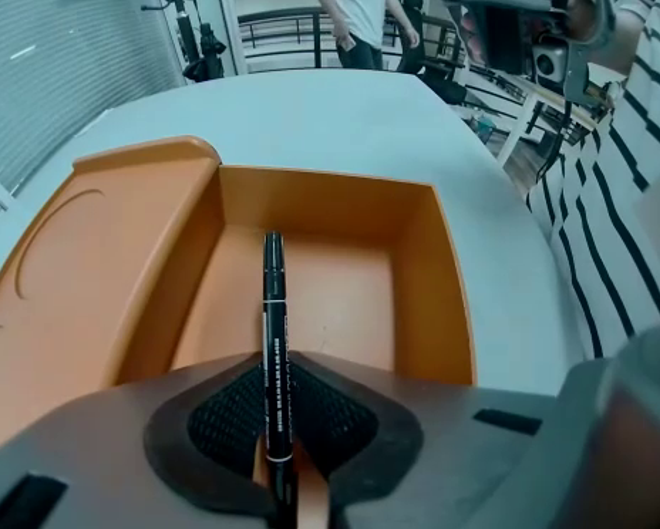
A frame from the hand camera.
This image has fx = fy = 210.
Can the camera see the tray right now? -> Yes
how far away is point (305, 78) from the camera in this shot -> Point (305, 78) sits 14.5 inches from the camera.
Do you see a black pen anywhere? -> Yes
